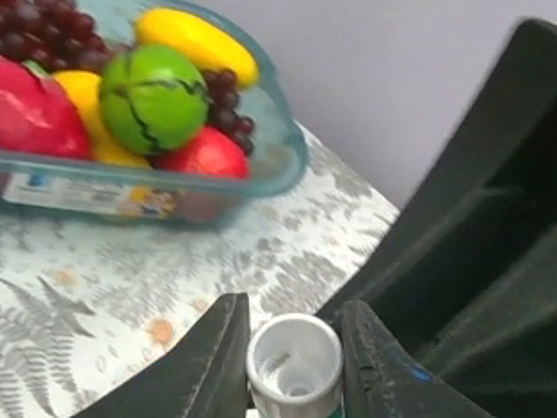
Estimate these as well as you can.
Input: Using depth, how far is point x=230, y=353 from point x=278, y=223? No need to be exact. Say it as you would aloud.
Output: Fifty-five centimetres.
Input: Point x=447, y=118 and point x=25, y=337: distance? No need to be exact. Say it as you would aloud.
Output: Forty-seven centimetres.
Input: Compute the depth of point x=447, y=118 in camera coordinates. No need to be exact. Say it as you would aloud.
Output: Seventy-four centimetres.
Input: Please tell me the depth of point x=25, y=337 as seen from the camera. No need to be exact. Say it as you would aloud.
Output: Forty-seven centimetres.
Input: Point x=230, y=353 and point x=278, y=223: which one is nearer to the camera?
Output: Point x=230, y=353.
